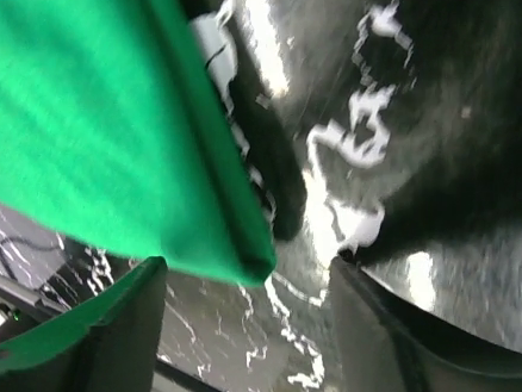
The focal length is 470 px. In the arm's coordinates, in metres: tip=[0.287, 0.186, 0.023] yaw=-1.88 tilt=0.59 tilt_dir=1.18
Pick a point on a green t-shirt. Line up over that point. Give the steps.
Green t-shirt: at (44, 70)
Spot straight below the gripper: (251, 260)
Offset right in the picture ≈ -0.062 m
Offset up in the picture ≈ 0.054 m
Picture right, in the arm's axes = (cos(yaw), sin(yaw)) = (cos(-1.88), sin(-1.88)) = (-0.304, -0.953)
Picture up, in the arm's axes = (-sin(yaw), cos(yaw)) = (0.953, -0.304)
Move = offset right * picture right + offset up * picture up = -0.062 * (-0.304, -0.953) + 0.054 * (0.953, -0.304) = (0.070, 0.043) m
Target = tip + move = (0.287, 0.186) + (0.070, 0.043) = (0.357, 0.229) m
Length of the move = sqrt(0.070^2 + 0.043^2) = 0.082 m
Lined up before moving (within 0.02 m)? 0.082 >= 0.02, so no
